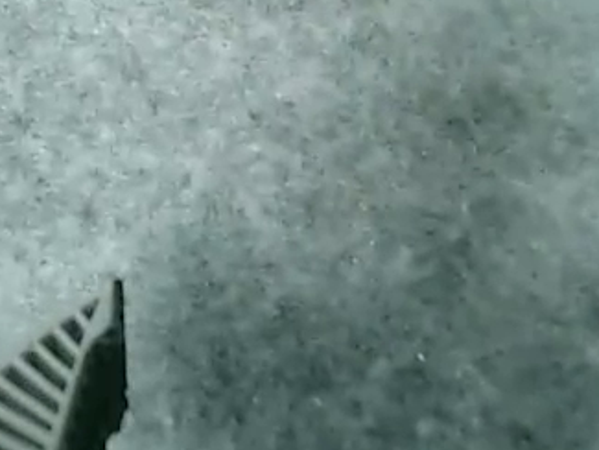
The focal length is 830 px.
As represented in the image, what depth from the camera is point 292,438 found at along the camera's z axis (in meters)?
0.15

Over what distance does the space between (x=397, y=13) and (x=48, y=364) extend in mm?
105

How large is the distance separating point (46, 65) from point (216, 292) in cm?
5.7

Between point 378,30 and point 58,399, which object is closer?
point 58,399

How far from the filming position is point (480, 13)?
172mm

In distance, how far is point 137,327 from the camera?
0.501ft

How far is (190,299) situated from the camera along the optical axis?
15.5cm

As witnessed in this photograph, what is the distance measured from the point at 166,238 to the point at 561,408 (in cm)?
7.7

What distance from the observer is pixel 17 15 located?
6.37 inches

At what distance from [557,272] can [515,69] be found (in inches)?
1.60

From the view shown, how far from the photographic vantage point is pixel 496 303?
161mm

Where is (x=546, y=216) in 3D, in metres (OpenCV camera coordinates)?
(0.047, -0.002, 0.165)

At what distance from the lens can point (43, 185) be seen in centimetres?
15.6

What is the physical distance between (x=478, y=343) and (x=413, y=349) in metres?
0.01

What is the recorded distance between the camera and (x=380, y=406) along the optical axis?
6.07 inches

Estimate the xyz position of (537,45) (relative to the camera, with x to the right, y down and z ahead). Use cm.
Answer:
(4.8, -3.6, 17.2)

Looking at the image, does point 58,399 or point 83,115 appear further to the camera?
point 83,115

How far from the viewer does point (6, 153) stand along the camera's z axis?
0.16 m

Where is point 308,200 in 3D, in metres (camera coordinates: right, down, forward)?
(0.002, -0.005, 0.161)

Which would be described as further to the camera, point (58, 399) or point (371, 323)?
point (371, 323)

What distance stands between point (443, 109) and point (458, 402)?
0.06m
